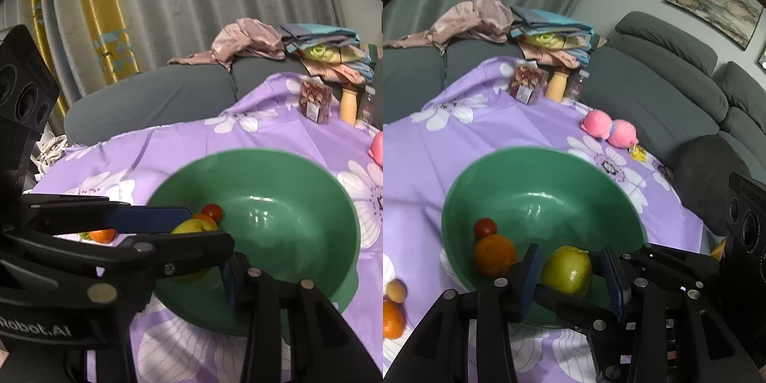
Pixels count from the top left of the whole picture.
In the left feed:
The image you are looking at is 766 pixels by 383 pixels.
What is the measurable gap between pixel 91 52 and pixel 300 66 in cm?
115.9

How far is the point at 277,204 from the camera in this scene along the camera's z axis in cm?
22.0

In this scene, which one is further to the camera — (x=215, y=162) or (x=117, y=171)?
(x=117, y=171)

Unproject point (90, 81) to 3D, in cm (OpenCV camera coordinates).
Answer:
(-64.8, -71.1, 86.5)

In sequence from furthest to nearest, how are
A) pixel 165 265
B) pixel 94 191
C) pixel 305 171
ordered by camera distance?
pixel 94 191, pixel 305 171, pixel 165 265

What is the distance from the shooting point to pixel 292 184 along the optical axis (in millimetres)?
199

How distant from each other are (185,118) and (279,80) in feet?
1.143

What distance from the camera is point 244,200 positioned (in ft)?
0.792

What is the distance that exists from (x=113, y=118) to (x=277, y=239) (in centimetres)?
69.2

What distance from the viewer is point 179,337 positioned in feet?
0.390

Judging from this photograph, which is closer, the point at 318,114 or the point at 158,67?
the point at 318,114

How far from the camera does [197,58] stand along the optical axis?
54.0 cm

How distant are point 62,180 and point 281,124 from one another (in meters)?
0.642

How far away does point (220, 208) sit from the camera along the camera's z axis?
23.0 cm

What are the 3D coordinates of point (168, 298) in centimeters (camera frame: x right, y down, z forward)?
(-1.7, 8.0, 11.7)

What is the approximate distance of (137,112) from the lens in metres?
0.604

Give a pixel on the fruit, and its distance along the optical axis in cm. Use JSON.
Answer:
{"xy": [193, 227], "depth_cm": 10.8}

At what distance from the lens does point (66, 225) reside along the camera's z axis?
0.090m
